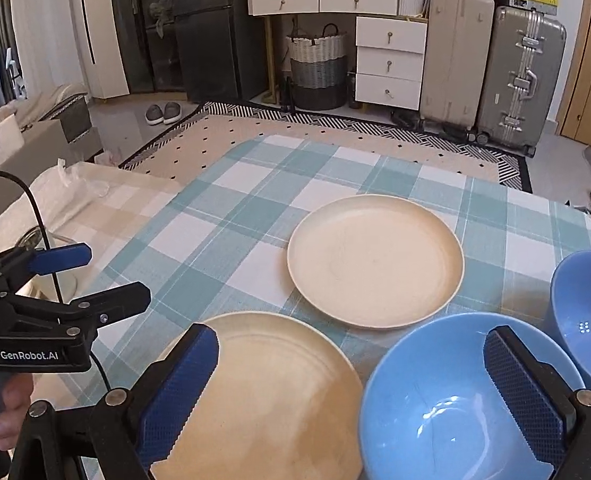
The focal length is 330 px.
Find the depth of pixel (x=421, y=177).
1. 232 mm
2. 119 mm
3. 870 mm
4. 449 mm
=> 4
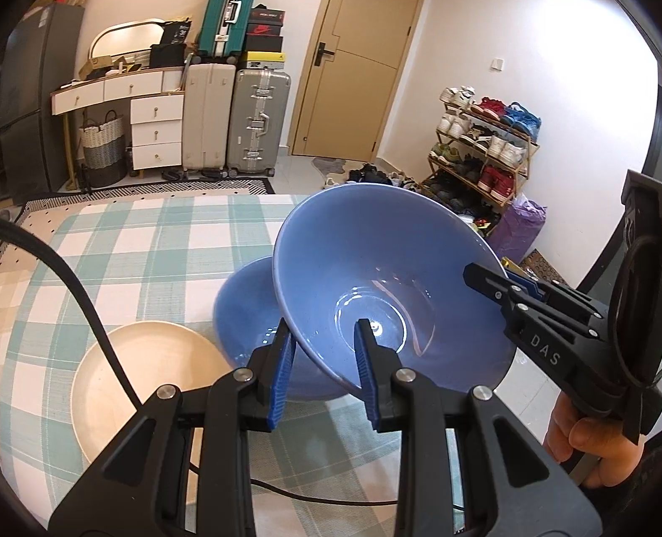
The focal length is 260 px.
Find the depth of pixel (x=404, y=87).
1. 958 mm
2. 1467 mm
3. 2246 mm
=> 3
